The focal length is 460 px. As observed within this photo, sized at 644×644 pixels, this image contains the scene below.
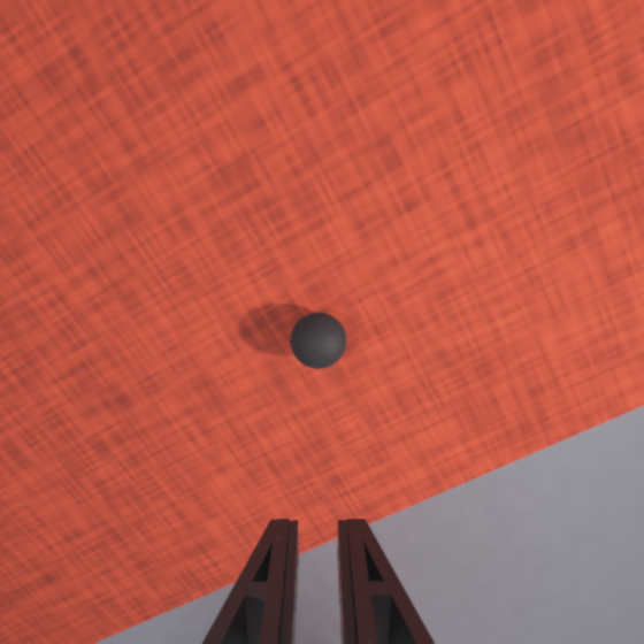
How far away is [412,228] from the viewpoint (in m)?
0.32

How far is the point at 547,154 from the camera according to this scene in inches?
11.84

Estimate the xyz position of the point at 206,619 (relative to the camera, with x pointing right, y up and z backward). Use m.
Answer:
(-0.332, -0.855, -1.320)

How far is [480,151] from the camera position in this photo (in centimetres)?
30.1

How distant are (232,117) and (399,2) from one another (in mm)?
122

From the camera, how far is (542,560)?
4.065 ft

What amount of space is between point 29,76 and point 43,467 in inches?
11.58

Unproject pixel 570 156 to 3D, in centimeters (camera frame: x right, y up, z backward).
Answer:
(16.3, 10.8, -30.1)

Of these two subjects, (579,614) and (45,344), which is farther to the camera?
(579,614)

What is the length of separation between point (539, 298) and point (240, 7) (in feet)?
0.90

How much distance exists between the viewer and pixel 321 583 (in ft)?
4.18

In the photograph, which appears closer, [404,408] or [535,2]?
[535,2]

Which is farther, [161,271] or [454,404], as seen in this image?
[454,404]

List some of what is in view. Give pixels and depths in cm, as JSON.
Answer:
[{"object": "ball", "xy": [317, 340], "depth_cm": 30.2}]

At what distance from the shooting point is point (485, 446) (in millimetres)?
369

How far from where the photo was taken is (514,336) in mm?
340

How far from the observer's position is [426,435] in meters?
0.37

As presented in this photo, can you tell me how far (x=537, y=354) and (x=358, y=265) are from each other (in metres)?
0.15
